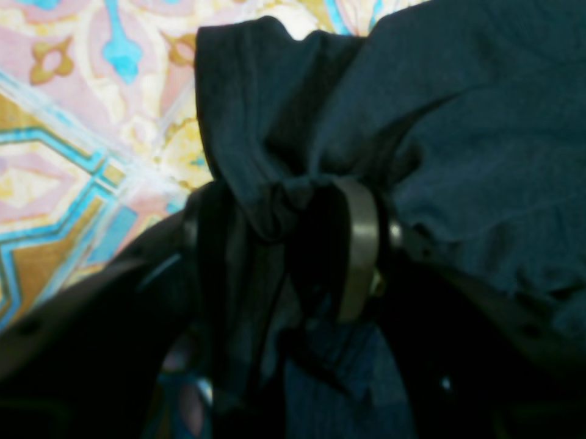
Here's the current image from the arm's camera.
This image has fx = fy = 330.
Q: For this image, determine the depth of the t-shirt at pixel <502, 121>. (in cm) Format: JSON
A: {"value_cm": 13.4}
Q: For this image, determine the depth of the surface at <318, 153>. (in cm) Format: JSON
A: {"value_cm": 11.7}
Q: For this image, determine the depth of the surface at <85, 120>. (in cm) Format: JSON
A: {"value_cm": 11.4}
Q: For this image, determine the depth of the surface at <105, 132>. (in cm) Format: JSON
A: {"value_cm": 11.6}
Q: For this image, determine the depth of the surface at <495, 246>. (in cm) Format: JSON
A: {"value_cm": 12.9}
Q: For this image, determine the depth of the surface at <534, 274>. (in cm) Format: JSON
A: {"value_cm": 13.3}
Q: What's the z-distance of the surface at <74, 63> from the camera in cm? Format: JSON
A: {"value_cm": 11.5}
